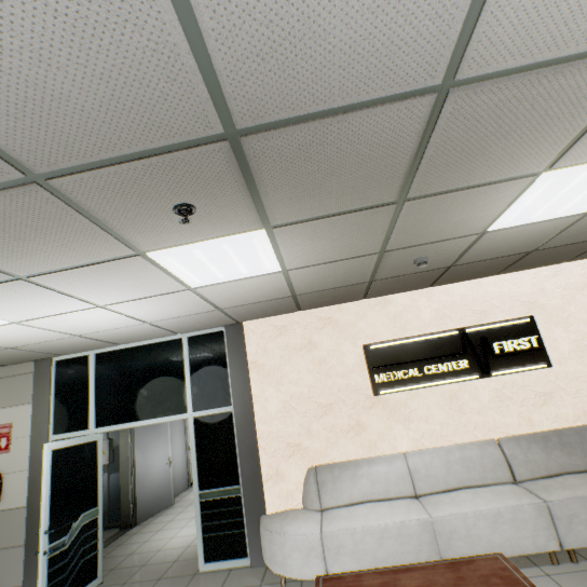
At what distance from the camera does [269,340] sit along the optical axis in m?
5.40

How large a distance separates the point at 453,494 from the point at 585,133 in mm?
3956

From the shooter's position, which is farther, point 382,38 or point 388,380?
point 388,380

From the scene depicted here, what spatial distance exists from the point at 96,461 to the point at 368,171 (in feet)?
18.6

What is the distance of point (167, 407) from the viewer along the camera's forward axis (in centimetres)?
536

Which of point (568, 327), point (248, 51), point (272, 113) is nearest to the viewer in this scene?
point (248, 51)

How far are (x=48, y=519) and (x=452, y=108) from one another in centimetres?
590

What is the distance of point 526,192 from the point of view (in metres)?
2.75

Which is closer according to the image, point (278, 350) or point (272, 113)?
point (272, 113)

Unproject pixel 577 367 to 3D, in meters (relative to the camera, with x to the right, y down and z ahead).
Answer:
(3.93, 1.02, 4.88)

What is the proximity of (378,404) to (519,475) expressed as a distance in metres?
1.82

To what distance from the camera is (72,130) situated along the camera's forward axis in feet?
4.71

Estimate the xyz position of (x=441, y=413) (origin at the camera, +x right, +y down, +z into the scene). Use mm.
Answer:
(2066, 1677, 4891)

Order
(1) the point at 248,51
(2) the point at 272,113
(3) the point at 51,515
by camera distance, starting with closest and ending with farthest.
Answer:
(1) the point at 248,51 < (2) the point at 272,113 < (3) the point at 51,515

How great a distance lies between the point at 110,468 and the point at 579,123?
30.8ft

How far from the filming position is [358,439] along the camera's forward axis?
4.91 metres

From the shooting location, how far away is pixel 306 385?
5.16 m

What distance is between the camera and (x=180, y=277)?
3250 millimetres

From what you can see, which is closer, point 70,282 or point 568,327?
point 70,282

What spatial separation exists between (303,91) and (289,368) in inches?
169

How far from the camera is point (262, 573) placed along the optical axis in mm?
4402

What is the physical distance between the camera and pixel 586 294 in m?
5.12

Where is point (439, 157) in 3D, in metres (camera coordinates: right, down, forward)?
(0.88, -0.82, 2.08)
